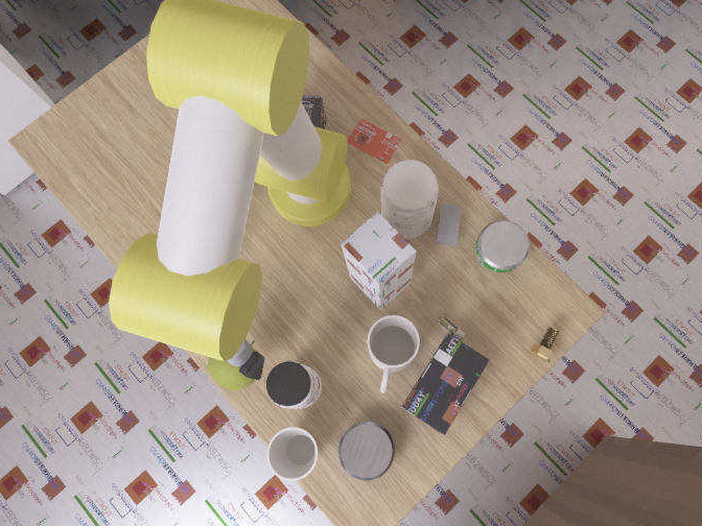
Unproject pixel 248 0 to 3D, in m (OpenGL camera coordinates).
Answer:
(-0.197, 0.505, -1.113)

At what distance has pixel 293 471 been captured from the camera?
853mm

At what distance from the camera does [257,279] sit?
63.1 centimetres

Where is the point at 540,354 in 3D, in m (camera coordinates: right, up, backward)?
(0.297, -0.143, -0.884)

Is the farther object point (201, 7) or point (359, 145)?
point (359, 145)

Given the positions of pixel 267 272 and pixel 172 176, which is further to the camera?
pixel 267 272

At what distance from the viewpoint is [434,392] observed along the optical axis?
2.737 feet

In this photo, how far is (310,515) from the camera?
1496 mm

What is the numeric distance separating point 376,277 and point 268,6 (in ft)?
2.133

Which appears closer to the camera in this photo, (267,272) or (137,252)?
(137,252)

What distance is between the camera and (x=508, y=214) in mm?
1665

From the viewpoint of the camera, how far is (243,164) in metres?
0.557

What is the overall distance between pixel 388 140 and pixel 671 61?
1.265 meters

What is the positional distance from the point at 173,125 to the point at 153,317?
0.585 metres

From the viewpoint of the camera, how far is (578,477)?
141.4 centimetres

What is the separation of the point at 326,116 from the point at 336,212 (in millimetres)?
195

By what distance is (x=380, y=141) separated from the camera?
1023mm
